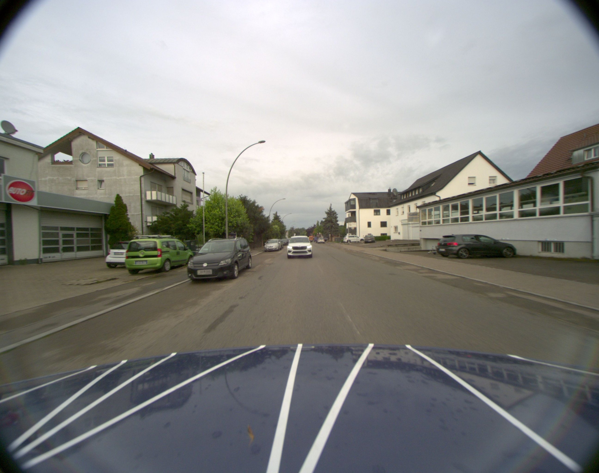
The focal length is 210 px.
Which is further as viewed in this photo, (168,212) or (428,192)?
(428,192)

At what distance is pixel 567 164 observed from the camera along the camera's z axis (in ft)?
67.8

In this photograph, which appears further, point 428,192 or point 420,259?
point 428,192

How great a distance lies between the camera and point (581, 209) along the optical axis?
1118 centimetres

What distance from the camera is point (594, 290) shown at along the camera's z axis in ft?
19.4

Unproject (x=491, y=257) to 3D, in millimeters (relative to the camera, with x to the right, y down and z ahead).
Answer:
(12540, 1245, 13796)

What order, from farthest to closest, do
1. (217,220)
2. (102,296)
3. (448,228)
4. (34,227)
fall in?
(217,220) → (448,228) → (34,227) → (102,296)

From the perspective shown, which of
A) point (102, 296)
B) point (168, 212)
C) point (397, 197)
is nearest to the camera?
point (102, 296)

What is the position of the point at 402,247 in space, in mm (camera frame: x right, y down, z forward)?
(12510, 1044, 25899)

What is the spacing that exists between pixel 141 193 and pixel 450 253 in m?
28.5

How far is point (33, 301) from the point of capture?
20.5ft

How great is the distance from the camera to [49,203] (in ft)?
42.9

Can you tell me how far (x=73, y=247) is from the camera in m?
18.0

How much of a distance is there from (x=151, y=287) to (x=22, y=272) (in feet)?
30.8

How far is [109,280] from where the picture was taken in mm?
9269

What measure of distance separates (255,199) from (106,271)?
20.7 m

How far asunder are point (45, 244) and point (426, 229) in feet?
103

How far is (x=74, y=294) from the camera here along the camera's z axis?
701 cm

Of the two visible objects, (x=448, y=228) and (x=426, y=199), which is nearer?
(x=448, y=228)

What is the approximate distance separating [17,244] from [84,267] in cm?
338

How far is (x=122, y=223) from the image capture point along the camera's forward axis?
17.2 metres

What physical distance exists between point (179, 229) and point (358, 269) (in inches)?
786

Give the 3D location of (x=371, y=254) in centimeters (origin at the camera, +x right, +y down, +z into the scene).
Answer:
(653, 142, 1944)
